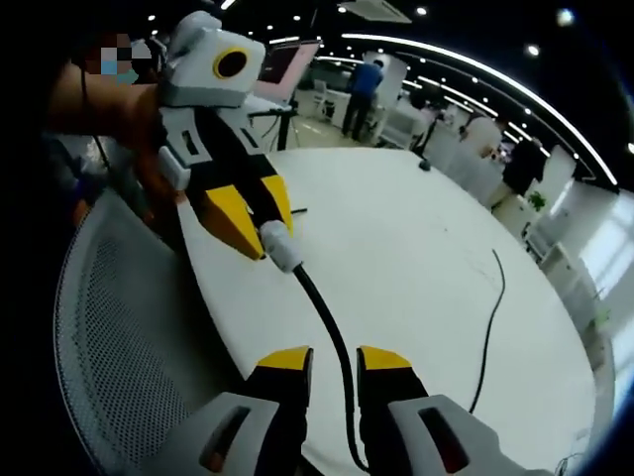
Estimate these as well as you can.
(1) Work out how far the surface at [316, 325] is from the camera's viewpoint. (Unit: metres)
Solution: The range from the camera to the surface at [316, 325] is 0.265 metres.
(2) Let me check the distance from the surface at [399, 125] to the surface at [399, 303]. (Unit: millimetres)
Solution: The real-world distance between the surface at [399, 125] and the surface at [399, 303] is approximately 2641 millimetres.
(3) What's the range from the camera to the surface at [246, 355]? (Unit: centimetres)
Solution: The estimated depth of the surface at [246, 355] from the camera is 21.3 centimetres.
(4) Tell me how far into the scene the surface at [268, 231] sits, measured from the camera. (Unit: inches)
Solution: The estimated depth of the surface at [268, 231] from the camera is 4.4 inches.
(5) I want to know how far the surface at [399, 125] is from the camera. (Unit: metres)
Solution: The surface at [399, 125] is at a depth of 2.237 metres.
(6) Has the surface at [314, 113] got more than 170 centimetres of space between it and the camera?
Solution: yes
